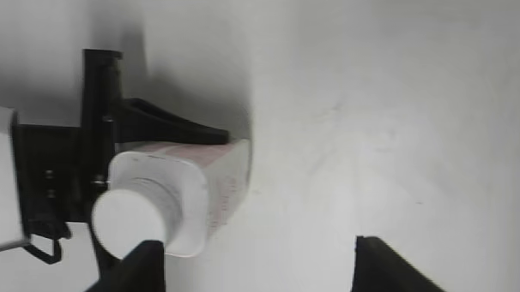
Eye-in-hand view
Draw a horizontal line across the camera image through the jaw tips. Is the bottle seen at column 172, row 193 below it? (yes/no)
no
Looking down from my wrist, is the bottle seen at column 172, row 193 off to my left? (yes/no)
yes
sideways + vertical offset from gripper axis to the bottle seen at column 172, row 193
44 mm left and 24 mm down
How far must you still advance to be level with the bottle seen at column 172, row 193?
101 mm
